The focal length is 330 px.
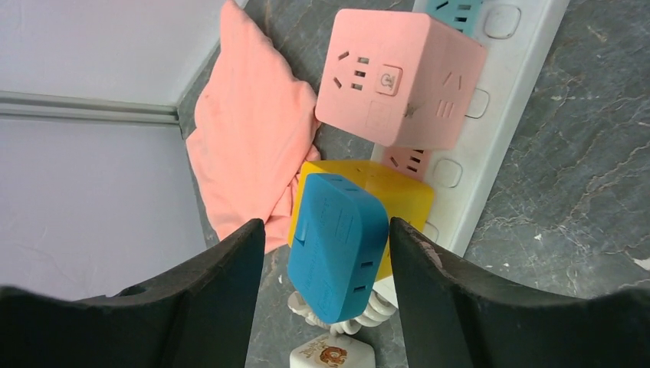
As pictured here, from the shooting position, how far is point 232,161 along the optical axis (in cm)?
39.7

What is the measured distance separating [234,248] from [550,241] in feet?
0.572

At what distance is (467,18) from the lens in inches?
7.08

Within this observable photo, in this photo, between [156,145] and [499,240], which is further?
[156,145]

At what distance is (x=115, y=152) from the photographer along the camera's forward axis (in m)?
0.544

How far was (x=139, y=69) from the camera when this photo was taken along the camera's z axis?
491 millimetres

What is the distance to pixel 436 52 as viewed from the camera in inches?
5.68

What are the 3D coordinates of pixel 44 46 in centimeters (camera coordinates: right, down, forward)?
(-35.6, -17.3, 41.0)

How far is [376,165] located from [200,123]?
1.052ft

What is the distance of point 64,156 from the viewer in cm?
49.7

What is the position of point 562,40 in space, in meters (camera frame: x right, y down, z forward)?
(0.124, -0.077, 0.175)

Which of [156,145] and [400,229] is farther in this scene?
[156,145]

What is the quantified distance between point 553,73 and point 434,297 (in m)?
0.159

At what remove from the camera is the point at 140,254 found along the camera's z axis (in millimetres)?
520

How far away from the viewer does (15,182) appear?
45.2 cm

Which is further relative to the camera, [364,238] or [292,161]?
[292,161]

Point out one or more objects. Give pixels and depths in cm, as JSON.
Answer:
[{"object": "blue plug", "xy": [337, 253], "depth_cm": 14.7}, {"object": "pink cube adapter", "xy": [399, 77], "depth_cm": 14.6}, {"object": "long white power strip", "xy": [503, 92], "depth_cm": 17.2}, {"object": "yellow adapter", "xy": [402, 195], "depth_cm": 18.5}]

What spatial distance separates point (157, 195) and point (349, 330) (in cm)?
43.0
